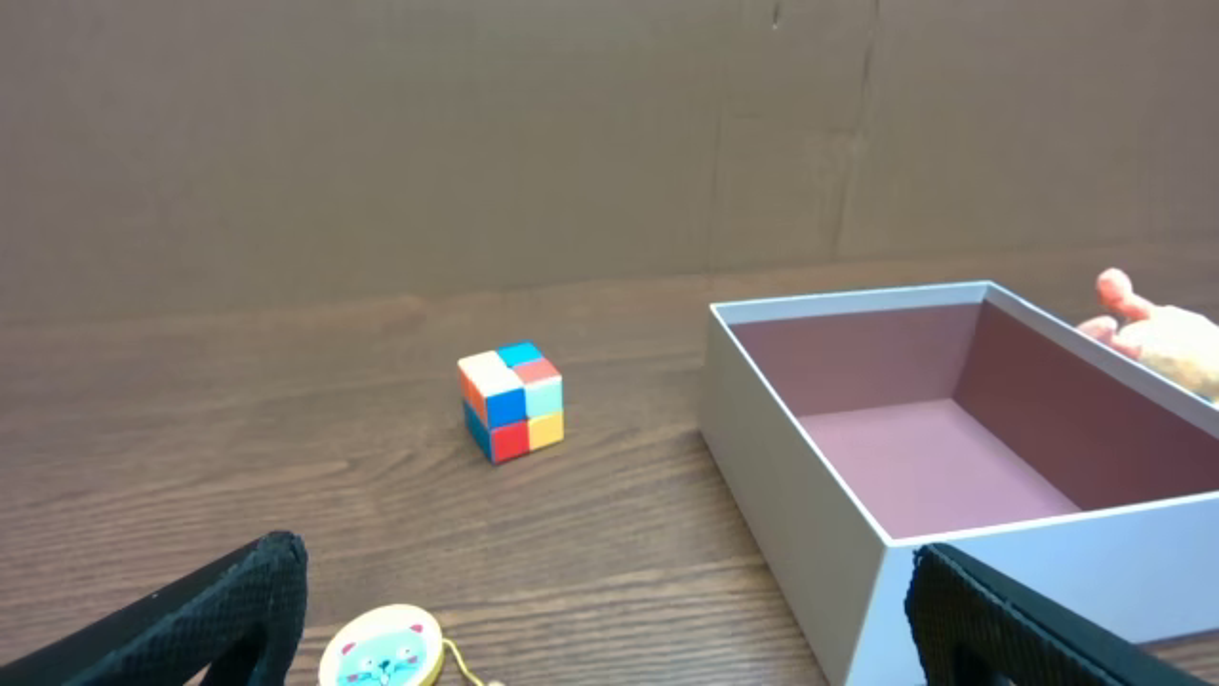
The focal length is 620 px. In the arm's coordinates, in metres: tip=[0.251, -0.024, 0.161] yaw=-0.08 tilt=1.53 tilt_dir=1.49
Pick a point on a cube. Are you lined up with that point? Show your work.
Cube: at (509, 378)
Spot straight below the gripper: below the picture
Error right in the picture ≈ -0.059 m
Error up in the picture ≈ 0.248 m
Picture right, in the arm's axes = (cos(yaw), sin(yaw)) = (cos(-0.08), sin(-0.08)) = (0.997, -0.080)
Picture up, in the arm's axes = (-sin(yaw), cos(yaw)) = (0.080, 0.997)
Move = error right × picture right + error up × picture up = -0.059 × (0.997, -0.080) + 0.248 × (0.080, 0.997) = (-0.039, 0.252) m
Goal = tip + move = (0.251, -0.024) + (-0.039, 0.252) = (0.212, 0.228) m
Length of the move = √((-0.039)² + 0.252²) = 0.255 m
Lined up (within 0.02 m)? 0.255 ≥ 0.02, so no
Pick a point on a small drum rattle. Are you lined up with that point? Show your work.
Small drum rattle: at (387, 648)
Spot straight below the gripper: below the picture
Error right in the picture ≈ -0.092 m
Error up in the picture ≈ 0.098 m
Picture right, in the arm's axes = (cos(yaw), sin(yaw)) = (cos(-0.08), sin(-0.08)) = (0.997, -0.080)
Picture up, in the arm's axes = (-sin(yaw), cos(yaw)) = (0.080, 0.997)
Move = error right × picture right + error up × picture up = -0.092 × (0.997, -0.080) + 0.098 × (0.080, 0.997) = (-0.084, 0.105) m
Goal = tip + move = (0.251, -0.024) + (-0.084, 0.105) = (0.167, 0.081) m
Length of the move = √((-0.084)² + 0.105²) = 0.134 m
Lined up (within 0.02 m)? 0.134 ≥ 0.02, so no
